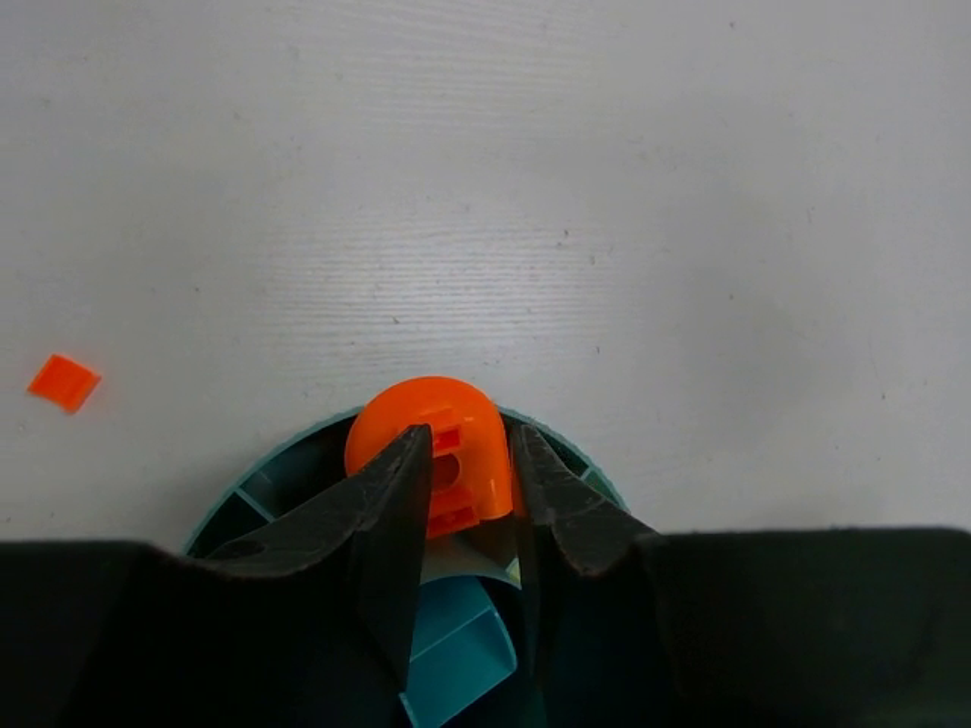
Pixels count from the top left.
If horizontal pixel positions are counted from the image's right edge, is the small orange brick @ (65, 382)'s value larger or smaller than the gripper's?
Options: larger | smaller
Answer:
larger
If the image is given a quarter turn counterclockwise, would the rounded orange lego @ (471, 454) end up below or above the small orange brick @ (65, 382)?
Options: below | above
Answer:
above
